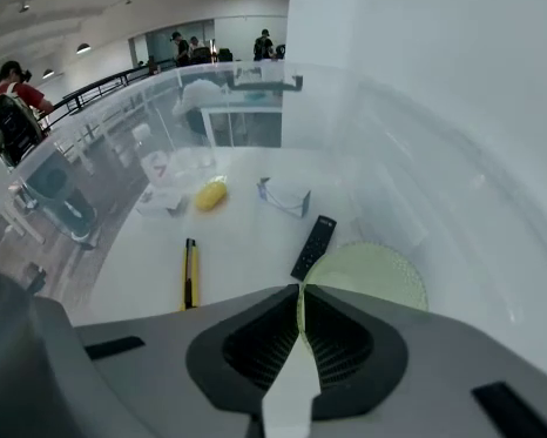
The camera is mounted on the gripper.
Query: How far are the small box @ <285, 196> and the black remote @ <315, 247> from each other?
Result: approx. 12.5 cm
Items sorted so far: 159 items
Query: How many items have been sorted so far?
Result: So far, 159 items have been sorted.
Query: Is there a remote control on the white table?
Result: Yes, there is.
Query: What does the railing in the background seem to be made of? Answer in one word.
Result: Metal
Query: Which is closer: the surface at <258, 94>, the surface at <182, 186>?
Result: the surface at <258, 94>
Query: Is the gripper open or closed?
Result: The gripper looks closed, or nearly so, with its two black fingers close together.
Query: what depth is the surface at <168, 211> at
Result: approx. 40.6 cm
